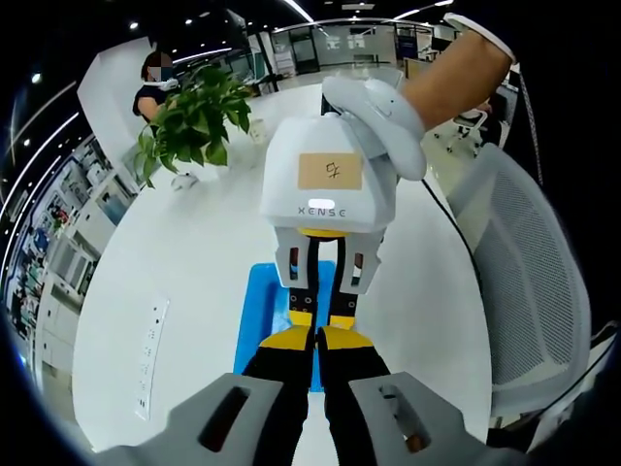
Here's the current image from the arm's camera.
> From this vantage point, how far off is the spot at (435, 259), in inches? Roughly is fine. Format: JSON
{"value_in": 12}
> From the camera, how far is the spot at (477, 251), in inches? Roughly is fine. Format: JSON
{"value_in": 13}
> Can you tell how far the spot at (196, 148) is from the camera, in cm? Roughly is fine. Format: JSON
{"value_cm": 42}
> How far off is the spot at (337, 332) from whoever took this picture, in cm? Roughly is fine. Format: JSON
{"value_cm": 10}
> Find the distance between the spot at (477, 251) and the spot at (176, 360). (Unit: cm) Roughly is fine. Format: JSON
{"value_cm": 62}
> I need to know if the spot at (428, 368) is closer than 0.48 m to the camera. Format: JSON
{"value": true}
